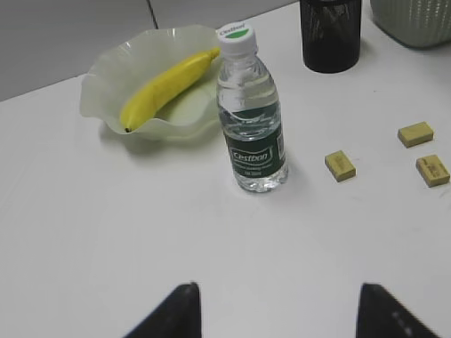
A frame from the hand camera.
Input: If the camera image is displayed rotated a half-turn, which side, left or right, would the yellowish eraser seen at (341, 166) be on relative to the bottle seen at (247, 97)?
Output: Left
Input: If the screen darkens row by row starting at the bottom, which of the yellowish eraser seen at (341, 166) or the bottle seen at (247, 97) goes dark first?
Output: The yellowish eraser
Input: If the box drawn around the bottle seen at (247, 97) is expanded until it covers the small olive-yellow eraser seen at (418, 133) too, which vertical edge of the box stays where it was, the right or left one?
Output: Left
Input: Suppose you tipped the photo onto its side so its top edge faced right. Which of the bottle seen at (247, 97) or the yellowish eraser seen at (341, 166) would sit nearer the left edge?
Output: The yellowish eraser
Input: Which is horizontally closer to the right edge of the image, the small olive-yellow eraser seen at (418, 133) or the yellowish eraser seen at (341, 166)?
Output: The small olive-yellow eraser
